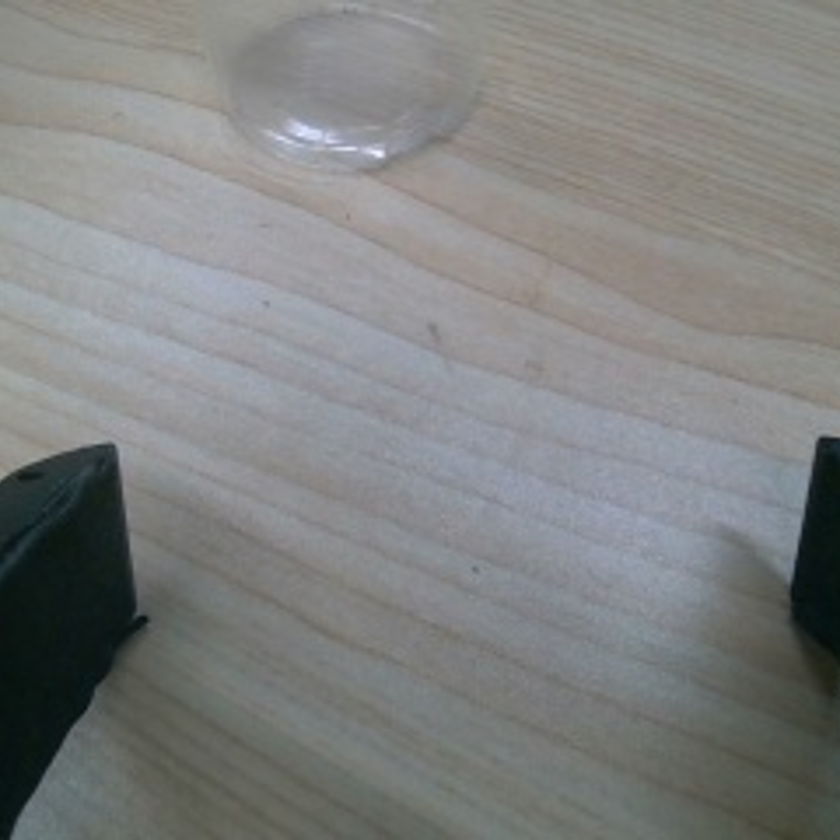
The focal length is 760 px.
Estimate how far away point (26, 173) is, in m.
0.14
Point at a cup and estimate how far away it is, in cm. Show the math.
Location: (351, 78)
Opposite edges: (222, 85), (477, 85)
Span in pixels = 477 - 222 = 255 px
Real span: about 4.9 cm
Depth = focal length * real span / span in pixels = 760 * 4.9 / 255 = 14.6 cm
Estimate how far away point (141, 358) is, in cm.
11.8
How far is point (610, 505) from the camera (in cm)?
10.7
